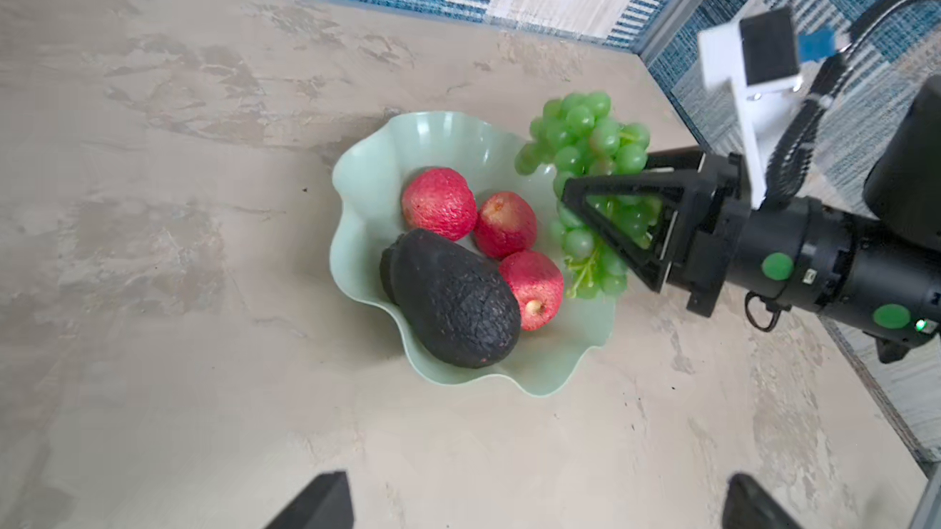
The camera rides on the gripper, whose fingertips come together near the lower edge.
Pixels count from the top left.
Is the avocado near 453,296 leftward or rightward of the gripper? left
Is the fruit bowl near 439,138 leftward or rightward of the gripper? left
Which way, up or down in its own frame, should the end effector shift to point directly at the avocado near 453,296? down
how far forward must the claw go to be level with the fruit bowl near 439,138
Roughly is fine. 0.33 m
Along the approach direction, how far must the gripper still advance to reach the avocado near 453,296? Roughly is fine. 0.17 m
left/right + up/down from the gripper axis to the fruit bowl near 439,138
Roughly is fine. left: 0.08 m, down: 0.03 m
